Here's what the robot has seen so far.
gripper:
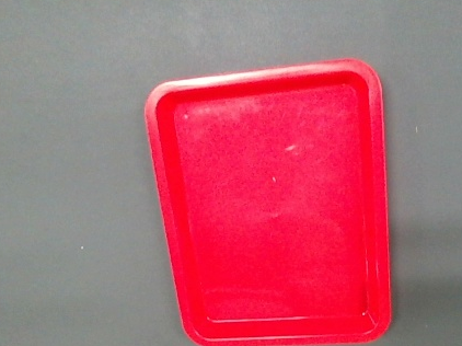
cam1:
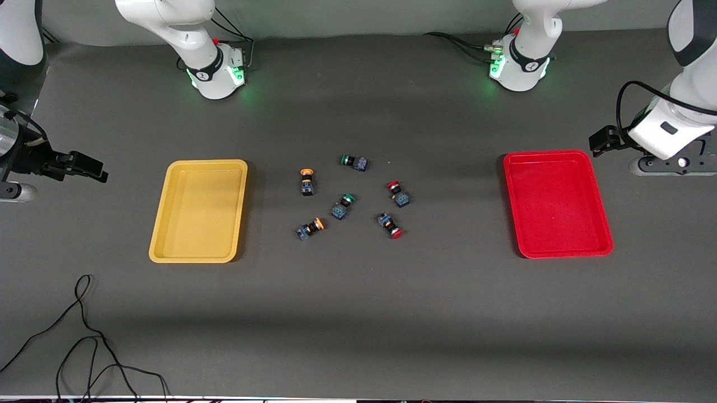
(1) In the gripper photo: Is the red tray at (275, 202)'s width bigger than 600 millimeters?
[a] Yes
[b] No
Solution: b
